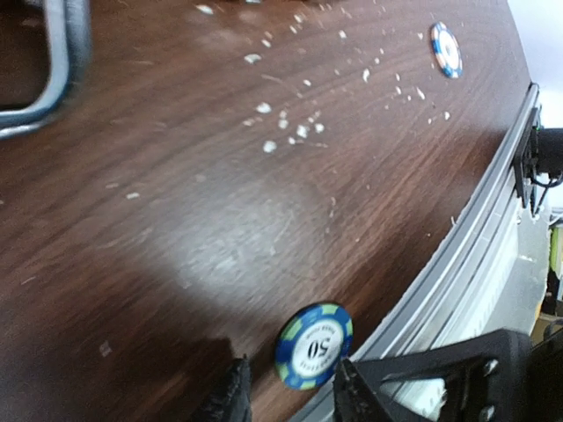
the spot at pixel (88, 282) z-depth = 2.7 inches
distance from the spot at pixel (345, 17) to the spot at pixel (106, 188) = 4.7 inches
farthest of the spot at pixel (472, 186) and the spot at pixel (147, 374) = the spot at pixel (472, 186)
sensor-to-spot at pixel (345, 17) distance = 4.3 inches
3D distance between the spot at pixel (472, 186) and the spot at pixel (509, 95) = 6.9 inches
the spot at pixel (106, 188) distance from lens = 2.8 inches
